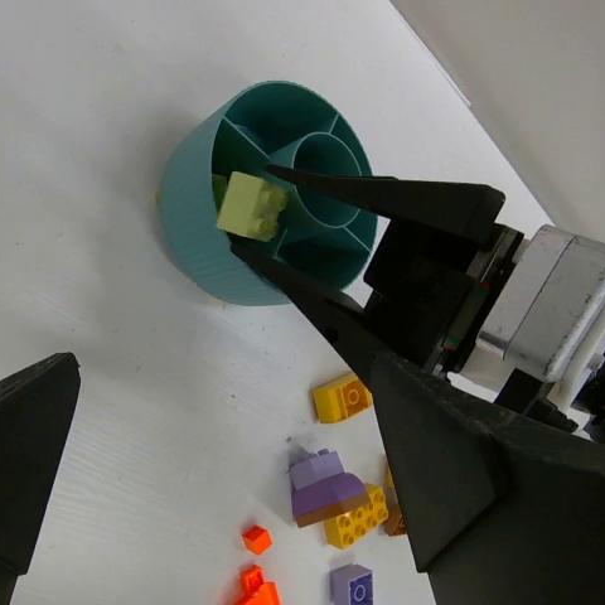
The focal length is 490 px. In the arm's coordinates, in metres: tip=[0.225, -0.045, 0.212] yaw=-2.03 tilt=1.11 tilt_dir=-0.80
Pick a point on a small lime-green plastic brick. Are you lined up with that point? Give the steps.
Small lime-green plastic brick: at (252, 207)
Spot straight below the gripper: (52, 367)
Gap right in the picture ≈ 0.072 m
Gap up in the picture ≈ 0.085 m
Picture right, in the arm's axes = (cos(yaw), sin(yaw)) = (cos(-2.03), sin(-2.03)) = (-0.443, -0.896)
Picture up, in the arm's axes = (-sin(yaw), cos(yaw)) = (0.896, -0.443)
Move = gap right · picture right + gap up · picture up = 0.072 · (-0.443, -0.896) + 0.085 · (0.896, -0.443) = (0.044, -0.102) m
New position = tip + move = (0.225, -0.045) + (0.044, -0.102) = (0.269, -0.147) m
Distance to move = √(0.044² + (-0.102)²) = 0.111 m
Lined up (within 0.02 m)? 0.111 ≥ 0.02, so no
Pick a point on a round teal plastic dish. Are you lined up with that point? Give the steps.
Round teal plastic dish: at (280, 122)
Spot straight below the gripper: (52, 367)
Gap right in the picture ≈ 0.149 m
Gap up in the picture ≈ 0.185 m
Picture right, in the arm's axes = (cos(yaw), sin(yaw)) = (cos(-2.03), sin(-2.03)) = (-0.443, -0.896)
Picture up, in the arm's axes = (-sin(yaw), cos(yaw)) = (0.896, -0.443)
Move = gap right · picture right + gap up · picture up = 0.149 · (-0.443, -0.896) + 0.185 · (0.896, -0.443) = (0.100, -0.215) m
New position = tip + move = (0.225, -0.045) + (0.100, -0.215) = (0.325, -0.260) m
Distance to move = √(0.100² + (-0.215)²) = 0.237 m
Lined up (within 0.02 m)? 0.237 ≥ 0.02, so no
